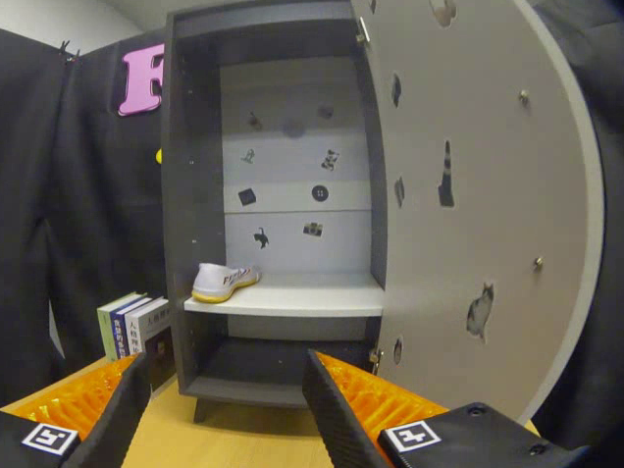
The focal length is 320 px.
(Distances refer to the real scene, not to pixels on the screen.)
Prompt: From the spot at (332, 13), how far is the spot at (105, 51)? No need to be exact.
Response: 37 in.

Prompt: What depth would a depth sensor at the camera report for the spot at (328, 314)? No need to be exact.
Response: 18 in.

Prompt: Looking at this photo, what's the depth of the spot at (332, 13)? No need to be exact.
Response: 17 in.

